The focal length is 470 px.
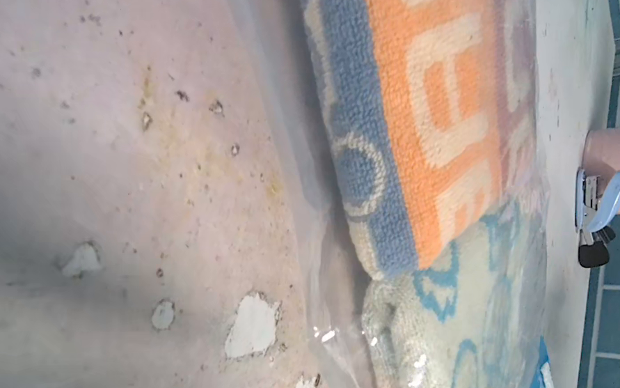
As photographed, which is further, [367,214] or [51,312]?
[367,214]

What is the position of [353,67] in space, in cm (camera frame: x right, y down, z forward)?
(1.2, -3.1, 14.0)

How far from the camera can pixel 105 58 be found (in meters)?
0.105

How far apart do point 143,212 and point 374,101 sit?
0.234 ft

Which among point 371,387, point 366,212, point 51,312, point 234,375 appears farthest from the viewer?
point 371,387

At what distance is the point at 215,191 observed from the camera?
12.5 centimetres

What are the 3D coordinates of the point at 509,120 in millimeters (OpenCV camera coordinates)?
(84, -26, 213)

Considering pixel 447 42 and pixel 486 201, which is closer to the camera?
pixel 447 42

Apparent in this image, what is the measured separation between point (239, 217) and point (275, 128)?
0.029 meters

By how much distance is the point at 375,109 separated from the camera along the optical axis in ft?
0.468

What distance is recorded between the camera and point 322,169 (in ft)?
0.533

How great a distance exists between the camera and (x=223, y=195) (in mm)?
127

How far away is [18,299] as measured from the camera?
0.279 ft

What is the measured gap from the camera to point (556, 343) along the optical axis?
1.579ft

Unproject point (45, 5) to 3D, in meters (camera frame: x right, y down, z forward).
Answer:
(-0.050, -0.032, 0.097)

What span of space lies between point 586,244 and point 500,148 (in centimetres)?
42.3

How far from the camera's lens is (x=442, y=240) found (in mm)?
167

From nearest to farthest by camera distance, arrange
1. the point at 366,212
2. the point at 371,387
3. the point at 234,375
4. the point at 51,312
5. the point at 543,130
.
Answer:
the point at 51,312
the point at 234,375
the point at 366,212
the point at 371,387
the point at 543,130

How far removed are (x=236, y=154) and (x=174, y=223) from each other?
0.028 m

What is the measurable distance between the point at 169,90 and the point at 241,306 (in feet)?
0.181

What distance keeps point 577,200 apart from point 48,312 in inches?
21.78

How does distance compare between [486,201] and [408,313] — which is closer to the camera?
[408,313]

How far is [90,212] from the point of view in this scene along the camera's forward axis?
0.324 feet
